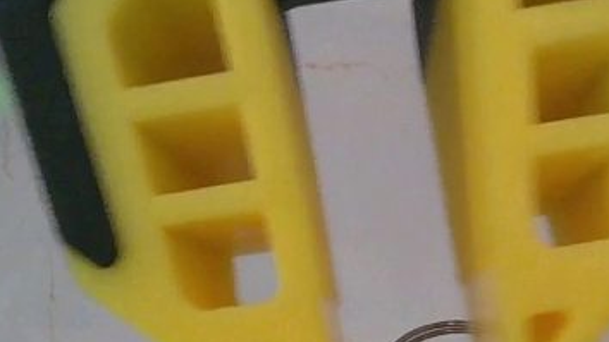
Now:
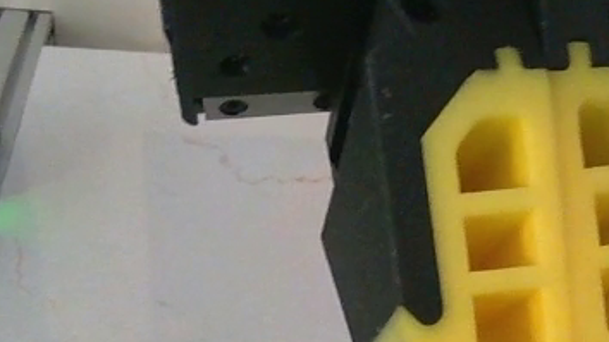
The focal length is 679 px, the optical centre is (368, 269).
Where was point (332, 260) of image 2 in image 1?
moved
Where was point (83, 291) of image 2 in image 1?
hidden
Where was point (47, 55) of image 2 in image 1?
out of view
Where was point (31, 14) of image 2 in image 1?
out of view
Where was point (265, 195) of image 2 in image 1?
hidden
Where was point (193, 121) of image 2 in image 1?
moved
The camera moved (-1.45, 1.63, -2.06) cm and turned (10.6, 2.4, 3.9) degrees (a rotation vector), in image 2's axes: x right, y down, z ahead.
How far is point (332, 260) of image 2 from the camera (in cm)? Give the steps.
Match in image 1: it moved, so can't triangulate
Depth ≈ 13.0 cm
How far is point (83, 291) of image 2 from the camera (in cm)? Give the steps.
Match in image 1: hidden, so can't triangulate
Depth ≈ 36.2 cm
